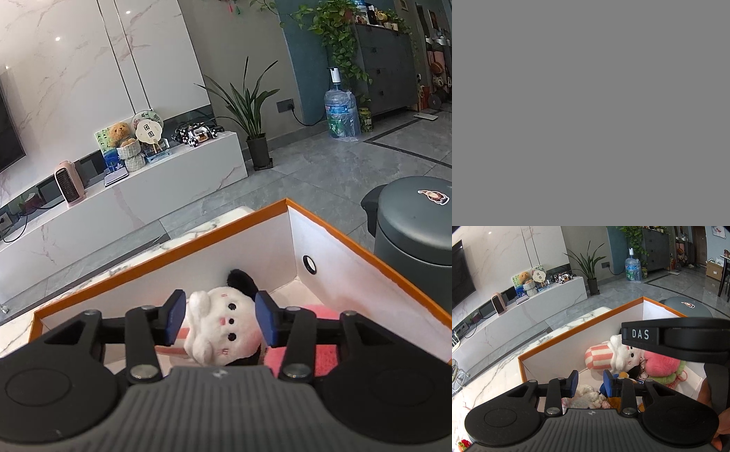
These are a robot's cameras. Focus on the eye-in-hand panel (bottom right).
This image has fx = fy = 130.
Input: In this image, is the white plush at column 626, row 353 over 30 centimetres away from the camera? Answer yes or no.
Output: No.
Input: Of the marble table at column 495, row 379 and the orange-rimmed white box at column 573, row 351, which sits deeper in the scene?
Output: marble table
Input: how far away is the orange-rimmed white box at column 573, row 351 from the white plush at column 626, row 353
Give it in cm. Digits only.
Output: 9.7
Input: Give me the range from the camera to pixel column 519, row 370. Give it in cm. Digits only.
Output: 33.3
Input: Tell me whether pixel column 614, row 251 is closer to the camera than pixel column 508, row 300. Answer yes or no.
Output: No.
